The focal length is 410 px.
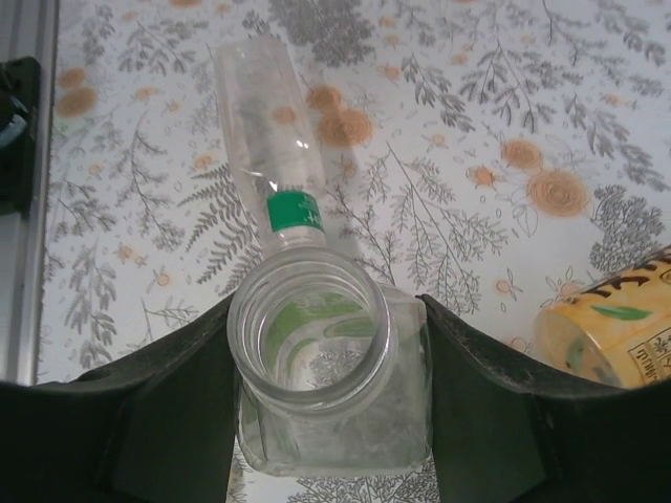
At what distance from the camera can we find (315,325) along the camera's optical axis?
0.14 metres

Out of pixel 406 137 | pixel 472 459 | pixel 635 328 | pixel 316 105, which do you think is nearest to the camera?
pixel 472 459

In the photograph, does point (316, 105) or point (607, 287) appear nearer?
point (607, 287)

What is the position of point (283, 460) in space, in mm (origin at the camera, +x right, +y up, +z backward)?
(-16, -63, -122)

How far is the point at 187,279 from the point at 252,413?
0.617 feet

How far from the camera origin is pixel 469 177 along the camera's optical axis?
1.023ft

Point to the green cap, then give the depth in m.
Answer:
(290, 210), 0.249 m

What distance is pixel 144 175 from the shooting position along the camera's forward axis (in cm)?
34.4

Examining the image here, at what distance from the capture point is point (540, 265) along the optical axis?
0.27m

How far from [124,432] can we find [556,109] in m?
0.38

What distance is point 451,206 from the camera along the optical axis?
301mm

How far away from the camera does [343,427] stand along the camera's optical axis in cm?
12.3

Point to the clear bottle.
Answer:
(263, 105)

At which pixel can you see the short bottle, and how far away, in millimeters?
(324,409), 112 millimeters

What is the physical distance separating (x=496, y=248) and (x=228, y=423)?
22.1cm

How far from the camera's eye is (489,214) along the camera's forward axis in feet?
0.97

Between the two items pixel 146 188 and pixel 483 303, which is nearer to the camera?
pixel 483 303

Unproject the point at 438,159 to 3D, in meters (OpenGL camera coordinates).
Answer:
(0.079, 0.071, -0.323)

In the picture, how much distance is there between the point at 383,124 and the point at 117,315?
0.824 ft

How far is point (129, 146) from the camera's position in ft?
1.19
